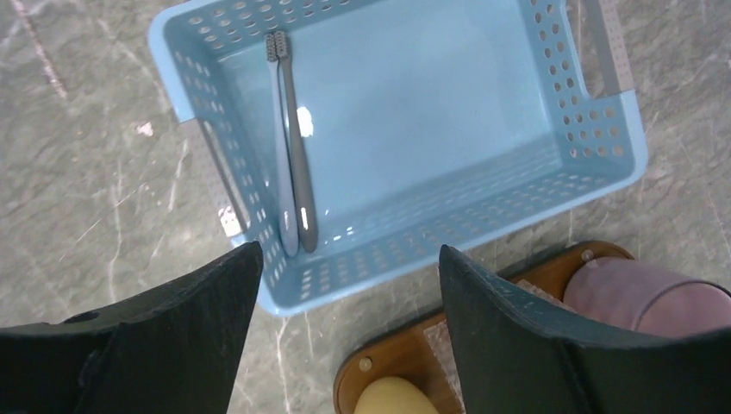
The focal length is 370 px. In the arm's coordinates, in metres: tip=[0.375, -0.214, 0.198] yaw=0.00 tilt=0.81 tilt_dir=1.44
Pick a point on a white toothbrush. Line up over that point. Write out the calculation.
White toothbrush: at (288, 213)
Where the gripper would land: (331, 212)
Gap right in the picture ≈ -0.037 m
Gap up in the picture ≈ 0.000 m
Picture right, in the arm's axes = (cos(yaw), sin(yaw)) = (cos(0.00), sin(0.00)) = (1.000, 0.000)
Picture up, in the arm's axes = (-sin(yaw), cos(yaw)) = (0.000, 1.000)
Move = gap right × picture right + gap up × picture up = -0.037 × (1.000, 0.000) + 0.000 × (0.000, 1.000) = (-0.037, 0.000) m
Goal = tip + move = (0.375, -0.214) + (-0.037, 0.000) = (0.338, -0.214) m
Distance to move = √((-0.037)² + 0.000²) = 0.037 m
Lined up to begin with (within 0.02 m)? 0.037 ≥ 0.02, so no
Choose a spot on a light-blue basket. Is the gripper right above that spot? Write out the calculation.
Light-blue basket: at (465, 142)
Where the gripper would land: (331, 212)
Gap right in the picture ≈ 0.120 m
Gap up in the picture ≈ 0.063 m
Picture right, in the arm's axes = (cos(yaw), sin(yaw)) = (cos(0.00), sin(0.00)) = (1.000, 0.000)
Picture up, in the arm's axes = (-sin(yaw), cos(yaw)) = (0.000, 1.000)
Move = gap right × picture right + gap up × picture up = 0.120 × (1.000, 0.000) + 0.063 × (0.000, 1.000) = (0.120, 0.063) m
Goal = tip + move = (0.375, -0.214) + (0.120, 0.063) = (0.495, -0.151) m
Distance to move = √(0.120² + 0.063²) = 0.136 m
Lined up (within 0.02 m)? 0.136 ≥ 0.02, so no
